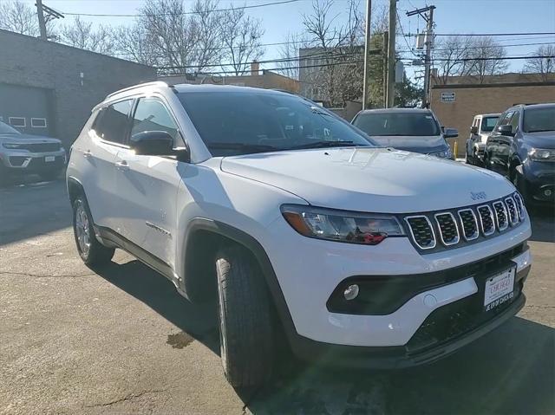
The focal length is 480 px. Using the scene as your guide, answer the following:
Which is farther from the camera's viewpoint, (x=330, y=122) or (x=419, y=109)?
(x=419, y=109)

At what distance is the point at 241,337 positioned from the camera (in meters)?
2.49

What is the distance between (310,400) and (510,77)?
5098 centimetres

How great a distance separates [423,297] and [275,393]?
109 cm

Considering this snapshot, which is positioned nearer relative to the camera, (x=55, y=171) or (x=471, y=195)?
(x=471, y=195)

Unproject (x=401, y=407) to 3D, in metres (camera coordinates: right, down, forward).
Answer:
(0.67, 1.08, 2.56)

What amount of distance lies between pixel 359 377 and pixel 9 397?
6.67ft

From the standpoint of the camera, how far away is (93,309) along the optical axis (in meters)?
3.97

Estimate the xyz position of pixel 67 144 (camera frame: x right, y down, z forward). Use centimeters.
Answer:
(-964, -290, 2180)

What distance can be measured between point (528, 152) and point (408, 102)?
34.0m

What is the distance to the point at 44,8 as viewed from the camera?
31156mm

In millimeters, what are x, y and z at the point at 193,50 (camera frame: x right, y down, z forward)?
(-7680, -14405, 43625)

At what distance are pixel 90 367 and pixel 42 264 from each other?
2.66 m

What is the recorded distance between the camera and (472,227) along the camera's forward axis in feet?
7.95

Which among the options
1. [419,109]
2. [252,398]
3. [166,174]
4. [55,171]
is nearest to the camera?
[252,398]

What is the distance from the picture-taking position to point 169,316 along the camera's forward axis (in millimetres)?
3826

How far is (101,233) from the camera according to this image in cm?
443

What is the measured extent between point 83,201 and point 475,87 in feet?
89.9

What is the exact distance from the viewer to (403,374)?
2.88 m

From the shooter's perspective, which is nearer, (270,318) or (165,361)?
(270,318)

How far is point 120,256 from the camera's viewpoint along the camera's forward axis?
219 inches

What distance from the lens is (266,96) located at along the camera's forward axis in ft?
12.8

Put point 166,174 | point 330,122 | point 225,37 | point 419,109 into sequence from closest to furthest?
point 166,174 < point 330,122 < point 419,109 < point 225,37
